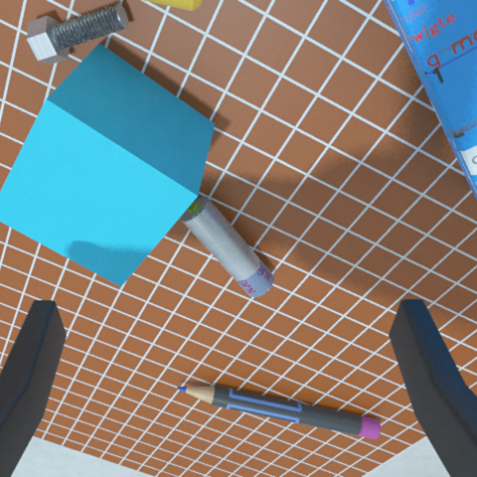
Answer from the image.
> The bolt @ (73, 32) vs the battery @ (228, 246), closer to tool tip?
the battery
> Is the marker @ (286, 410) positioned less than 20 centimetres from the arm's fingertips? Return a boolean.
true
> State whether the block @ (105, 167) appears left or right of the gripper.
left
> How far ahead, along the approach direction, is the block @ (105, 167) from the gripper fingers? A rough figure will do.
3 centimetres
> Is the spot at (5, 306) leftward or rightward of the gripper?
left
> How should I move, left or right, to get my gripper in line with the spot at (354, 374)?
right
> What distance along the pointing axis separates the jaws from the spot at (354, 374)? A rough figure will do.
6 centimetres
